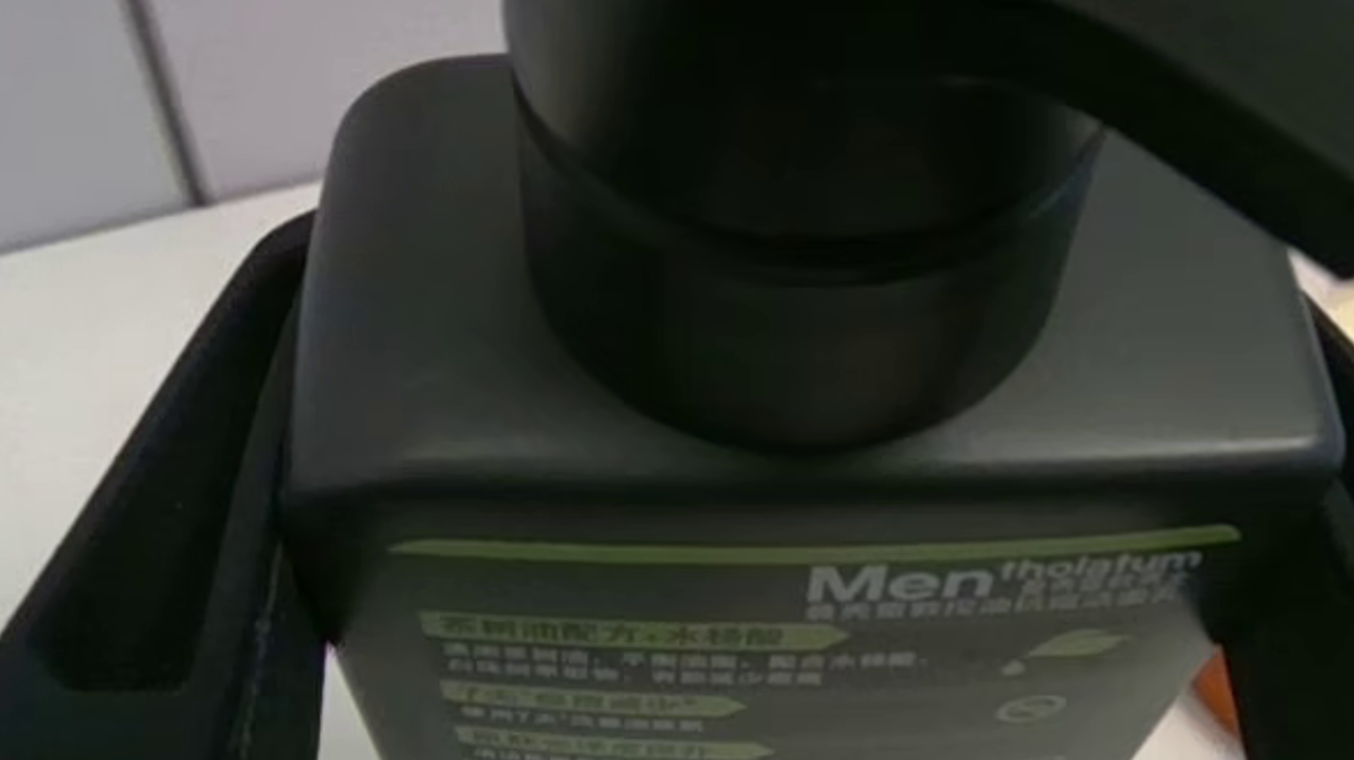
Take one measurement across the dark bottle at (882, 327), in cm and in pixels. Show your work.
Actual size ≈ 6.7 cm
Edge pixels: (390, 78), (1292, 535)
Size in the image = √((1292 − 390)² + (535 − 78)²) = 1011 px
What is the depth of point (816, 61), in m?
0.063
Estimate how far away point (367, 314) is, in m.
0.094
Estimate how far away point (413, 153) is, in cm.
10.2
